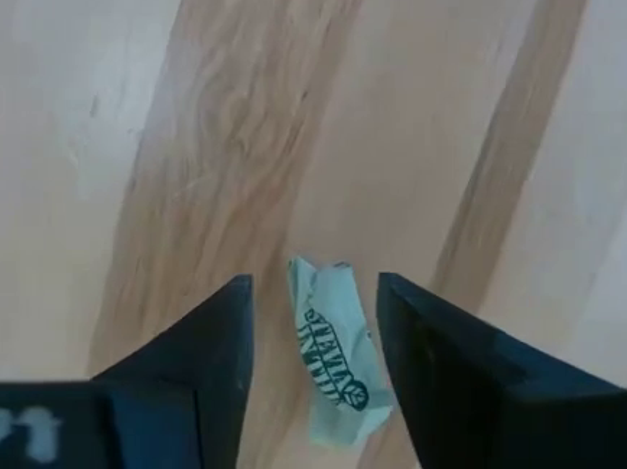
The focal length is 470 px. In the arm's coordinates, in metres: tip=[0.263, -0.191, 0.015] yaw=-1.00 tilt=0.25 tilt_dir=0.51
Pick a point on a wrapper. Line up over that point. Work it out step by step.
Wrapper: at (334, 354)
Spot straight below the gripper: (314, 277)
Gap right in the picture ≈ 0.005 m
Gap up in the picture ≈ -0.021 m
Picture right, in the arm's axes = (cos(yaw), sin(yaw)) = (cos(-1.00), sin(-1.00)) = (0.540, -0.841)
Picture up, in the arm's axes = (-sin(yaw), cos(yaw)) = (0.841, 0.540)
Move = gap right × picture right + gap up × picture up = 0.005 × (0.540, -0.841) + (-0.021) × (0.841, 0.540) = (-0.015, -0.016) m
Target = tip + move = (0.263, -0.191) + (-0.015, -0.016) = (0.248, -0.207) m
Distance to move = √((-0.015)² + (-0.016)²) = 0.022 m
Lined up to begin with (within 0.02 m)? 0.022 ≥ 0.02, so no
